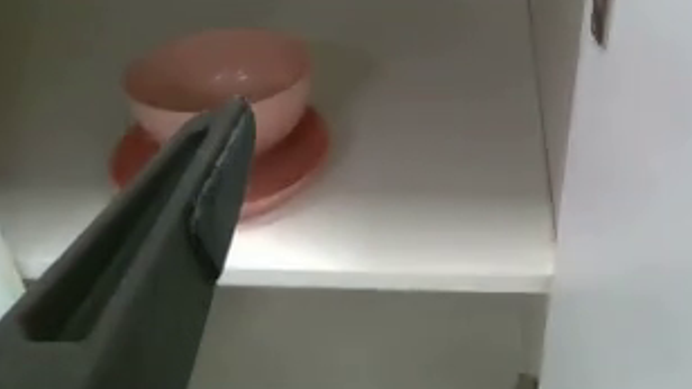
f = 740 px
> what is distance of the red plate seen at column 290, row 165 to the camera
56.4 cm, roughly.
> what is distance of the surface at column 299, row 275 to the camera
51.3 cm, roughly.
> what is distance of the cupboard shelf seen at column 423, row 221 to the camera
52.6 cm, roughly.
> what is distance of the surface at column 198, row 183 to the camera
10.8 cm, roughly.
> what is distance of the surface at column 120, row 279 to the camera
9.6 cm, roughly.
> what is distance of the surface at column 499, row 138 to the camera
57.9 cm, roughly.
